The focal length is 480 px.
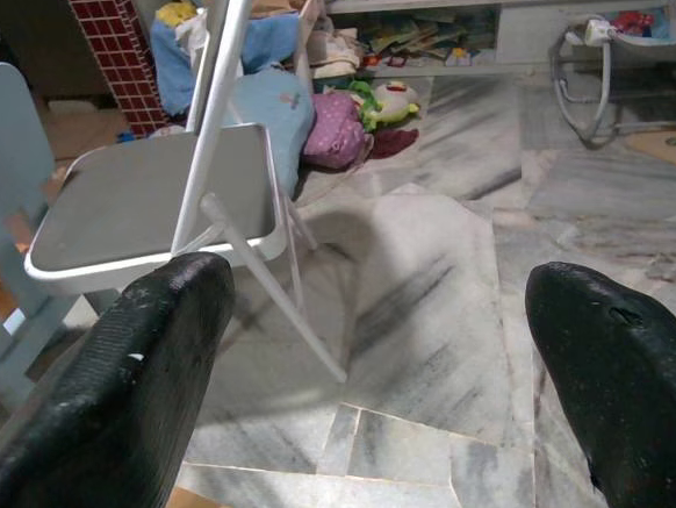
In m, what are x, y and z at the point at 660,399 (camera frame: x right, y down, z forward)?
(0.041, 0.019, 0.059)

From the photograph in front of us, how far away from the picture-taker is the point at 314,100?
4.715 feet

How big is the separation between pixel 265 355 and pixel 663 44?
117.0 cm

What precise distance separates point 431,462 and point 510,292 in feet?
1.333

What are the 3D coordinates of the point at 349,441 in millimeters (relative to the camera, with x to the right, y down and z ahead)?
(20, 328, 831)

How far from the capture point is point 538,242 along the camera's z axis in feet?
3.612

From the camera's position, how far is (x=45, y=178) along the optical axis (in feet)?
2.497

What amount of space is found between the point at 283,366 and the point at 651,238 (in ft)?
2.853

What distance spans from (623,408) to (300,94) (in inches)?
54.10

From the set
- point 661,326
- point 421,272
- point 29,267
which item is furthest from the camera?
point 421,272

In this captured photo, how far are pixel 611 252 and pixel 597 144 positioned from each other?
44.9 centimetres

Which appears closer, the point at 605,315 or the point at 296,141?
the point at 605,315

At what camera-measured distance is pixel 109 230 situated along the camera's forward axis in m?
0.688

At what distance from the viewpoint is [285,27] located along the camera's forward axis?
4.352 ft

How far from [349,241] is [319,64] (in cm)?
65.0

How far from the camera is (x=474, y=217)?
1192mm

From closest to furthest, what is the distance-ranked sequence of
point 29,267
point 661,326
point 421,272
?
point 661,326, point 29,267, point 421,272

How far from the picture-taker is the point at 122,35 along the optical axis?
1.401 metres

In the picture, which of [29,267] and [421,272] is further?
[421,272]

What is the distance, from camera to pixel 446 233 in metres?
1.168

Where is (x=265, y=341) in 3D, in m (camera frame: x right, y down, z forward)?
(-0.153, 0.184, 1.009)

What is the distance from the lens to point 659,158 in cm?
126.1

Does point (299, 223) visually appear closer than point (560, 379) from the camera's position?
No
